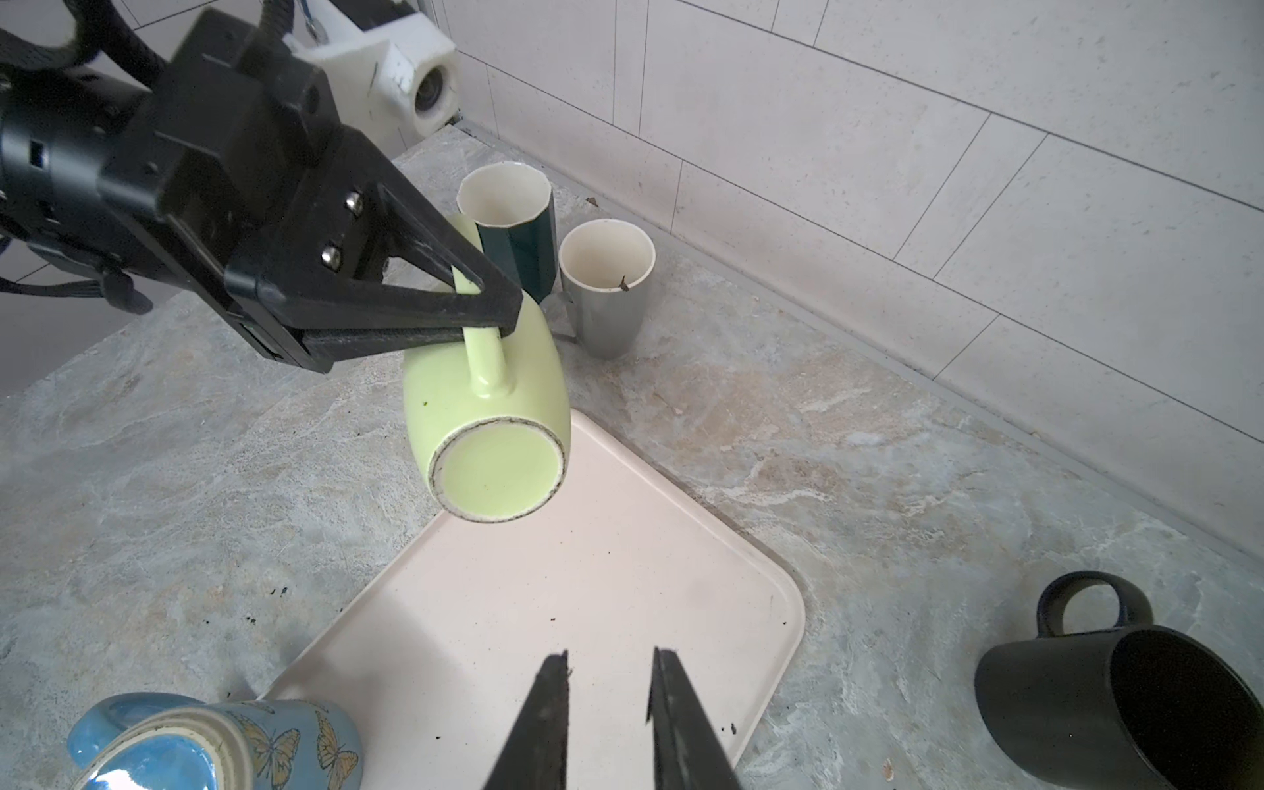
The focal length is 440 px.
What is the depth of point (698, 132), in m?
0.457
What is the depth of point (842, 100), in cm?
36.2
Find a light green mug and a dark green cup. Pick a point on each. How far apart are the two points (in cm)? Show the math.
Light green mug: at (486, 410), depth ≈ 15.1 cm
Dark green cup: at (512, 232), depth ≈ 37.7 cm
Gap across the image ≈ 15.5 cm
Depth gap = 37.7 - 15.1 = 22.6 cm
Straight-line distance = √(gap across the image² + depth gap²) = √(15.5² + 22.6²) = 27.4 cm
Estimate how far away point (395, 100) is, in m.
0.188
